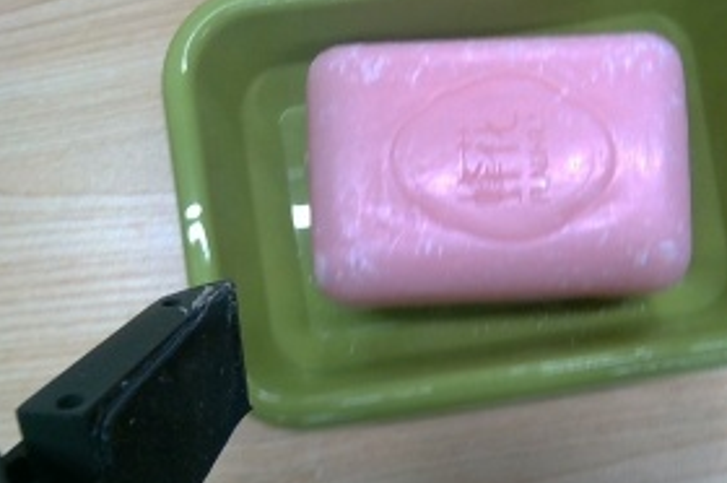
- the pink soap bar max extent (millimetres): 74
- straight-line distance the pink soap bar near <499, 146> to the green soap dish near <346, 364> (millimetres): 63
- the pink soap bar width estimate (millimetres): 52
